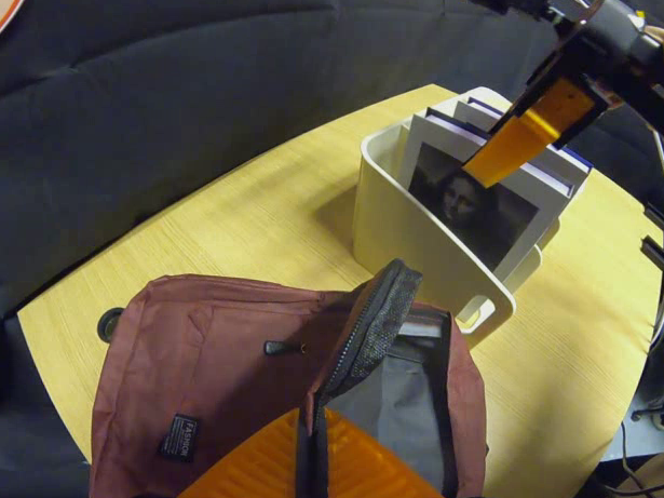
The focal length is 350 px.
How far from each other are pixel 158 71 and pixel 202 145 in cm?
15.8

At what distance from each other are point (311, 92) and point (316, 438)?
56.4cm

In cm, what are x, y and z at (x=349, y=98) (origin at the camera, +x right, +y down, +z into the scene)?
(4.1, -34.9, 64.9)

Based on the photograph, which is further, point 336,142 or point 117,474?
point 336,142

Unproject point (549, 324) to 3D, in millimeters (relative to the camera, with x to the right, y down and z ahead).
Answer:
(327, 117, 432)

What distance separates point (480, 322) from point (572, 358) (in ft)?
0.710

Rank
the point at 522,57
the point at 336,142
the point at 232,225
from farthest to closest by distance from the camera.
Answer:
the point at 522,57 > the point at 336,142 > the point at 232,225

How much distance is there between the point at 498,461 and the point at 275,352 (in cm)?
30.8

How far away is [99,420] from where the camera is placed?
209 millimetres

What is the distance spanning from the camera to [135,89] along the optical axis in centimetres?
28.0

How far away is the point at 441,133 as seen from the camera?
0.301 meters

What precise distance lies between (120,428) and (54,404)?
18.9cm

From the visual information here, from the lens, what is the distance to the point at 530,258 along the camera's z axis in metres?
0.361

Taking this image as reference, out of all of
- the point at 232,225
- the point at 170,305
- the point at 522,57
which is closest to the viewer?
the point at 170,305

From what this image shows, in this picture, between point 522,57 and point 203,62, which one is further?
point 522,57

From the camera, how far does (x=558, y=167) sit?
297 millimetres

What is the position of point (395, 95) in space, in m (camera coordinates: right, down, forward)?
(0.172, -0.453, 0.810)

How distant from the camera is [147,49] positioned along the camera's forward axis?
253 millimetres

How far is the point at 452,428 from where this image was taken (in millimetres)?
283

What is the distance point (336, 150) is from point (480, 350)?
0.469 meters

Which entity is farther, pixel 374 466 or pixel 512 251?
pixel 512 251

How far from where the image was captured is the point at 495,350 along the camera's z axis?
40.1 centimetres

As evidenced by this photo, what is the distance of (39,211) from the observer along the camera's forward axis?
0.921 ft
